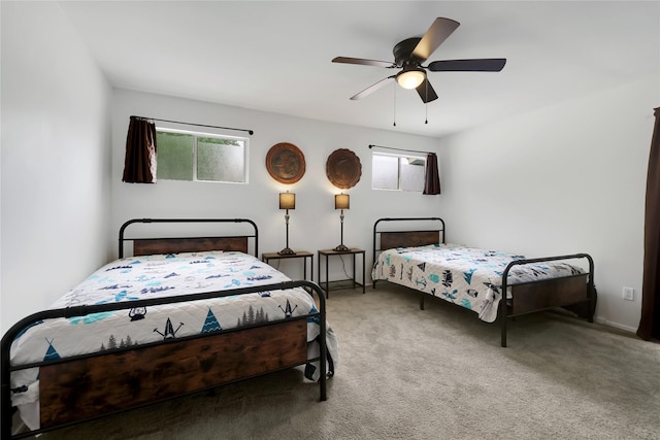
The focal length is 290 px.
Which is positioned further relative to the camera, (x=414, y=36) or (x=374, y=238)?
(x=374, y=238)

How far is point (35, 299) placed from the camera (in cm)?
175

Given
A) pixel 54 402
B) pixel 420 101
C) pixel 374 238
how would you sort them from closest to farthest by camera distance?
pixel 54 402
pixel 420 101
pixel 374 238

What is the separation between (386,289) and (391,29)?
347cm

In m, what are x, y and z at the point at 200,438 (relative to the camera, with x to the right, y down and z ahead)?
(-0.69, 1.16, 1.54)

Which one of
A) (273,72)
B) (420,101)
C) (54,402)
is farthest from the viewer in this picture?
(420,101)

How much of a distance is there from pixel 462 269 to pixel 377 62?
2201 mm

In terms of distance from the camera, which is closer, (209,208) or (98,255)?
(98,255)

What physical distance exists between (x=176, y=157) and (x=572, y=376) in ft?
15.0

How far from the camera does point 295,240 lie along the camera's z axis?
4.25 m

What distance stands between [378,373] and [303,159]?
301cm

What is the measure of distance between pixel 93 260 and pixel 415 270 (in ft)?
11.3

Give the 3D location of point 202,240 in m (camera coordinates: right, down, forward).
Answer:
(-1.59, 0.26, 3.62)

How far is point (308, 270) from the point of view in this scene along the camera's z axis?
4297 millimetres

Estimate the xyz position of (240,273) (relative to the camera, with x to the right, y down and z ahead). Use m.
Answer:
(-0.76, 0.46, 2.48)

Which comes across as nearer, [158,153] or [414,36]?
[414,36]

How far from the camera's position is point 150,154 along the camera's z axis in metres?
3.30

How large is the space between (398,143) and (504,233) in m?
2.19

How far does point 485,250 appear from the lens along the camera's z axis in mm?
4328

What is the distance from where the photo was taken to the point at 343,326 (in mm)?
3076

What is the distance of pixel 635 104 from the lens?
2.97 meters

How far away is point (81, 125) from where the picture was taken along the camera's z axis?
96.2 inches

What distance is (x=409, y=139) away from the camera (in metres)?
5.14
